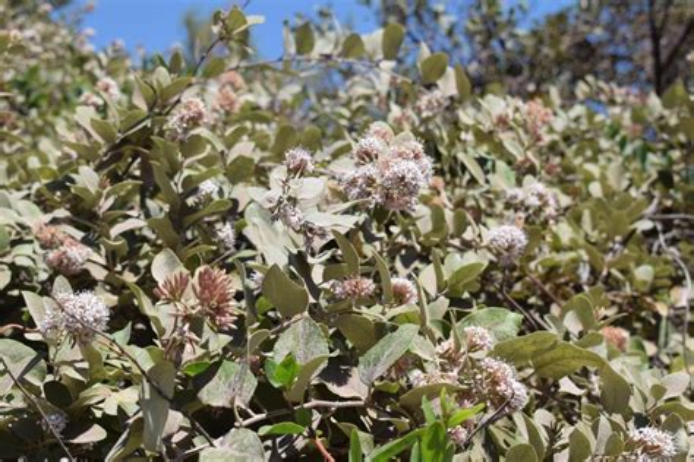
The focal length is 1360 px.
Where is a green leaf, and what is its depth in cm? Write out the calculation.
Location: (157, 404)
Edge pixels: (150, 449), (163, 361)
Size in pixels = sqrt((163 - 150)**2 + (449 - 361)**2) = 89 px
Physical size ~ 5.0 cm
Depth = focal length * physical size / size in pixels = 1360 * 5.0 / 89 = 76.4 cm
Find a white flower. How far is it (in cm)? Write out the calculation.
Location: (76, 316)
Edge pixels: (41, 323), (109, 312)
Size in pixels = sqrt((109 - 41)**2 + (323 - 312)**2) = 69 px
Physical size ~ 4.1 cm
Depth = focal length * physical size / size in pixels = 1360 * 4.1 / 69 = 80.8 cm
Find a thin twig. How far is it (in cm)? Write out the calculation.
Location: (303, 407)
Edge pixels: (239, 423), (363, 401)
Size in pixels = sqrt((363 - 239)**2 + (423 - 401)**2) = 126 px
Physical size ~ 7.7 cm
Depth = focal length * physical size / size in pixels = 1360 * 7.7 / 126 = 83.1 cm
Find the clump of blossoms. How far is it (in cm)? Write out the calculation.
Location: (388, 170)
Edge pixels: (343, 176), (431, 164)
Size in pixels = sqrt((431 - 343)**2 + (176 - 164)**2) = 89 px
Physical size ~ 5.9 cm
Depth = focal length * physical size / size in pixels = 1360 * 5.9 / 89 = 90.2 cm
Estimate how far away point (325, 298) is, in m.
0.883
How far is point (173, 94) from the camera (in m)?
1.131
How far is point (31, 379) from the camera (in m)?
0.844
